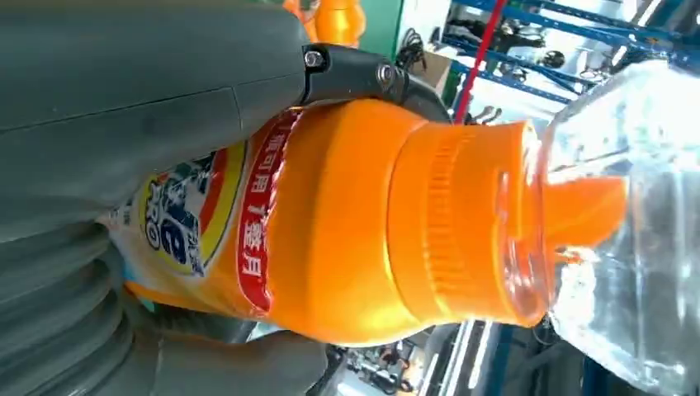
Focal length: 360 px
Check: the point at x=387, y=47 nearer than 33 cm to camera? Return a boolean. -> false
